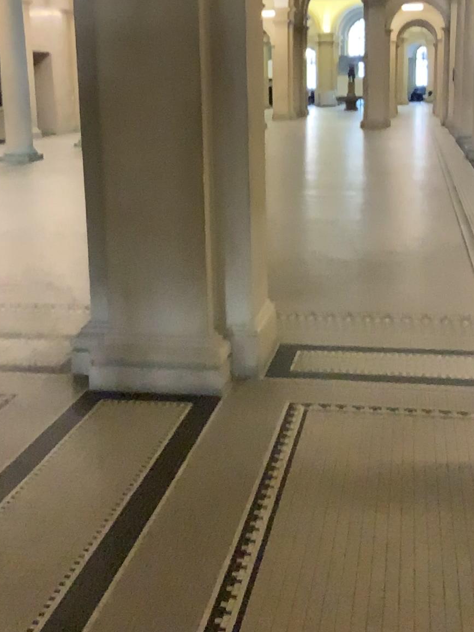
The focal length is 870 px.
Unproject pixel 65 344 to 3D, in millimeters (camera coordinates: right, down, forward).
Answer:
(-962, 157, 4935)

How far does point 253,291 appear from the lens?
4670 millimetres

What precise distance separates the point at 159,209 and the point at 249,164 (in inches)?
23.0

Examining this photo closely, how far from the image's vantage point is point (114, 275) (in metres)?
4.42

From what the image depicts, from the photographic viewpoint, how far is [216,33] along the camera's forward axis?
4.17 metres

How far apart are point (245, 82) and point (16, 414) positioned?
1996mm

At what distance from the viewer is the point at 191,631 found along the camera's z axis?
255cm

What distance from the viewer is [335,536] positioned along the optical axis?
301 cm

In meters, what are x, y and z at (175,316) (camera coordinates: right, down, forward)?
(-0.31, 0.00, 4.41)

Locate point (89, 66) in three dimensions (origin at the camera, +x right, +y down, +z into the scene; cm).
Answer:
(-72, -122, 419)

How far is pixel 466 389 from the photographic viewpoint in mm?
4313

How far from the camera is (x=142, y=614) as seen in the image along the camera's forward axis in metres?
2.63

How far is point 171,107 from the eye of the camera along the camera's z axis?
416 centimetres

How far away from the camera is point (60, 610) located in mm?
2654

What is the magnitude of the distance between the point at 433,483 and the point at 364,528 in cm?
44

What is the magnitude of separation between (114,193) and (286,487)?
1753 mm
